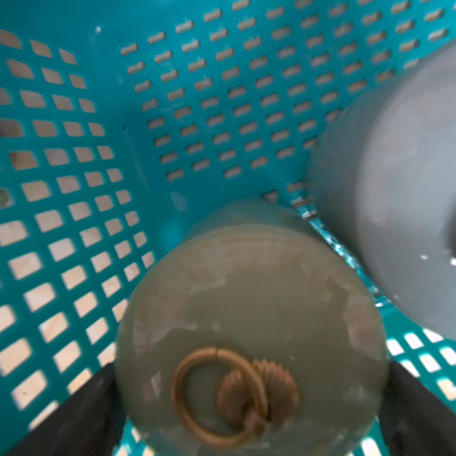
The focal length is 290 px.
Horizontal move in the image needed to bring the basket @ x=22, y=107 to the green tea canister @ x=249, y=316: right.
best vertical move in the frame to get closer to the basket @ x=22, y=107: up
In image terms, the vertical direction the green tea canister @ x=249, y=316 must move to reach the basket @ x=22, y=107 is up.
